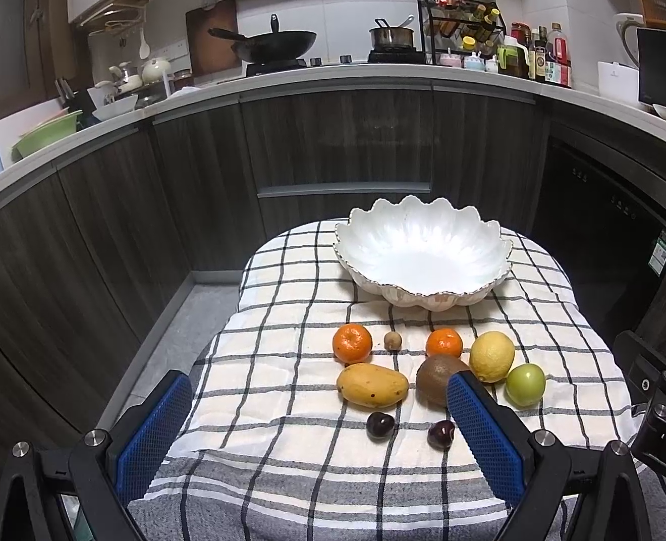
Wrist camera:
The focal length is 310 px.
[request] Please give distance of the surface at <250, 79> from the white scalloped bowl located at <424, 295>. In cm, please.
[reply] 82.1
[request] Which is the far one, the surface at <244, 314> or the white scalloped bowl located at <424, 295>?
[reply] surface at <244, 314>
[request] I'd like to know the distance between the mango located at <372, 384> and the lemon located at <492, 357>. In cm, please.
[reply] 13.5
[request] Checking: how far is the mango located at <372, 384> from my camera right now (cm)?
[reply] 29.8
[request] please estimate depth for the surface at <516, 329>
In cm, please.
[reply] 37.9
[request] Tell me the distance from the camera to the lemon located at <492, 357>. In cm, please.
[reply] 29.5
